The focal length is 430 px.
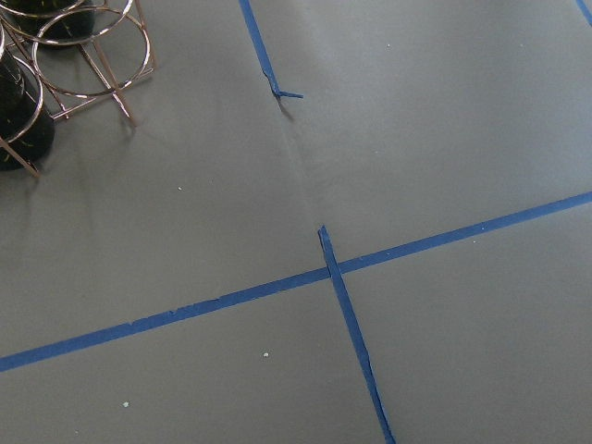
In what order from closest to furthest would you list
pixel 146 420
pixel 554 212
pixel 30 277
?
1. pixel 146 420
2. pixel 30 277
3. pixel 554 212

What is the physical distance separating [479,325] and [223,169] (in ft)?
0.85

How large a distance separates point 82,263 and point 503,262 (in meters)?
0.36

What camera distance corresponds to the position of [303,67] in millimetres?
426

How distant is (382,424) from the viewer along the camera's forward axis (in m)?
0.33

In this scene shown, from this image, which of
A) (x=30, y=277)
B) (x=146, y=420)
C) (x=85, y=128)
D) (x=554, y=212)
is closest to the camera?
(x=146, y=420)

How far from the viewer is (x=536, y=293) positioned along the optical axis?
38.1 centimetres

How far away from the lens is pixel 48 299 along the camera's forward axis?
0.33 m

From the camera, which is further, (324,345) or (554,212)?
(554,212)

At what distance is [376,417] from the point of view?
1.086 feet

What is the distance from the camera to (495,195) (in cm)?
40.7

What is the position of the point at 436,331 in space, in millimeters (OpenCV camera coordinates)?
(117, 89, 359)

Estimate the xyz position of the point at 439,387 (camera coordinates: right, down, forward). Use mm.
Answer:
(115, 130, 345)

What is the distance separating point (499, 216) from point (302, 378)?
23.4 cm

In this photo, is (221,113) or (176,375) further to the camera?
(221,113)

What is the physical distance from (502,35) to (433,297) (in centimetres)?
31.1

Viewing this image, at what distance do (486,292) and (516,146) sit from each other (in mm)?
156

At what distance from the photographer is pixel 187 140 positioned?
0.38 meters

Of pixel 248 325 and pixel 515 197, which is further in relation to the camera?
pixel 515 197

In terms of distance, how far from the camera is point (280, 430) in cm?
31.9

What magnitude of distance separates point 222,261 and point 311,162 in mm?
121

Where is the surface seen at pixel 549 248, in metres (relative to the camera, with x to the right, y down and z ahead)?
(0.233, 0.022, 0.395)

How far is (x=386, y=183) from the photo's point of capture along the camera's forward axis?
39.7 cm
